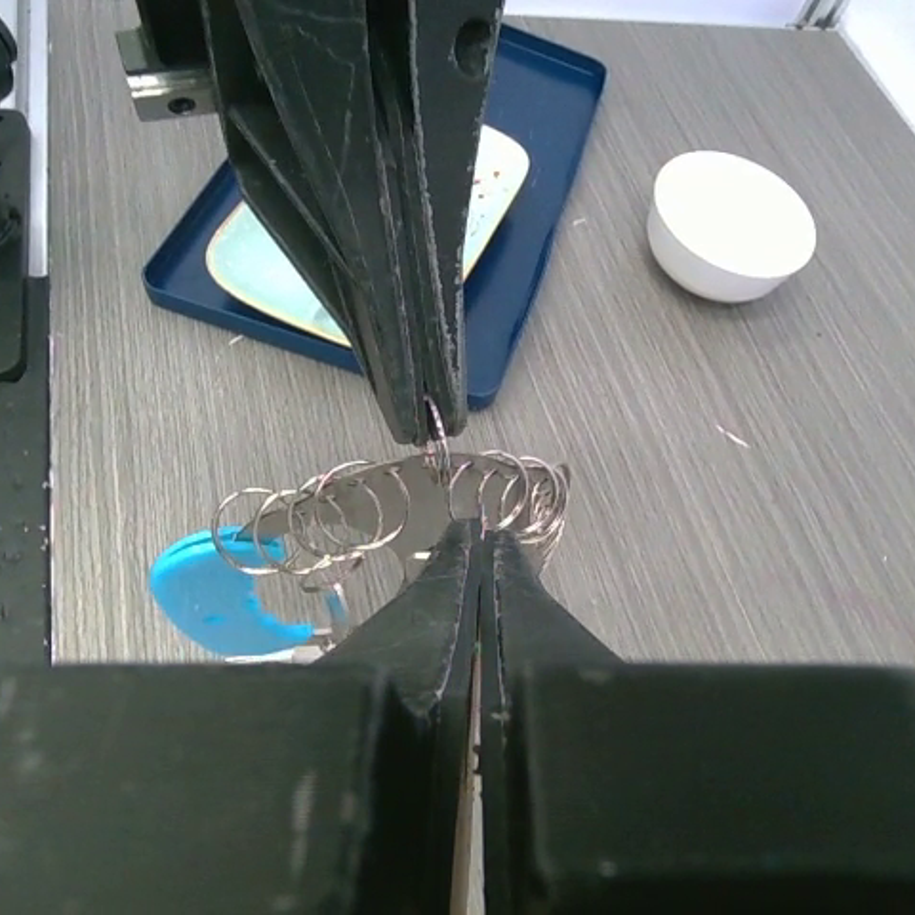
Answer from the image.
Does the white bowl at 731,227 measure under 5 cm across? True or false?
False
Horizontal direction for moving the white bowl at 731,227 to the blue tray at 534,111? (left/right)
Left
